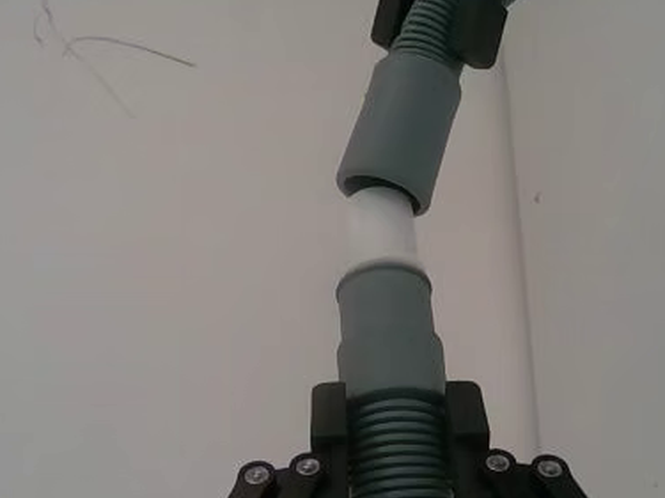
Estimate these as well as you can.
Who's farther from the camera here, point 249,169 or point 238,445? Point 249,169
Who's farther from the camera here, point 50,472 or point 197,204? Point 197,204
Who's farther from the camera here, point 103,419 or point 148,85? Point 148,85
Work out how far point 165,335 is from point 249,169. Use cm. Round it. 15 centimeters
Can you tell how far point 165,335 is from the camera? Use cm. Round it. 50 centimeters
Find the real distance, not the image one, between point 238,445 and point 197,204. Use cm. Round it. 18 centimeters
